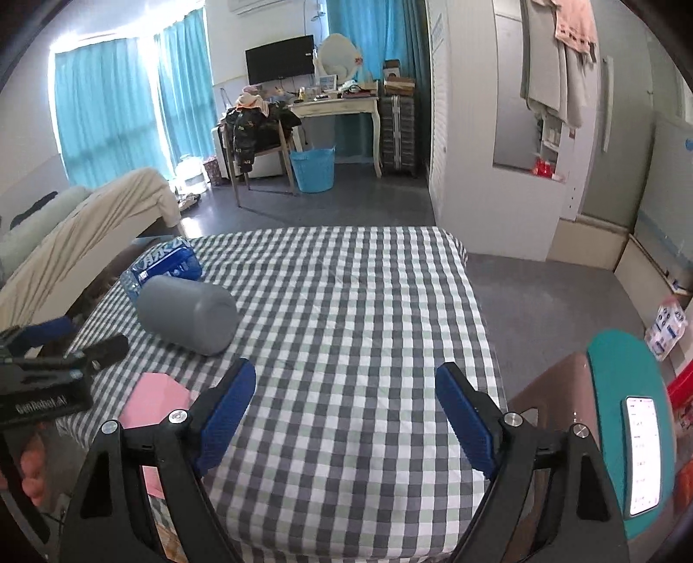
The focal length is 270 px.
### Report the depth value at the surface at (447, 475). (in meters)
About 0.147 meters from the camera.

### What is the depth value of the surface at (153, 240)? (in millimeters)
1574 millimeters.

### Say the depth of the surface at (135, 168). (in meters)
It's 2.269 meters away.

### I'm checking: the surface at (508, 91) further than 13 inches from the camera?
yep

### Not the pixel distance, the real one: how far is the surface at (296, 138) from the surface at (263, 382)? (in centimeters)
~240.4 centimeters

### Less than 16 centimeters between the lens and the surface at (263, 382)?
nope

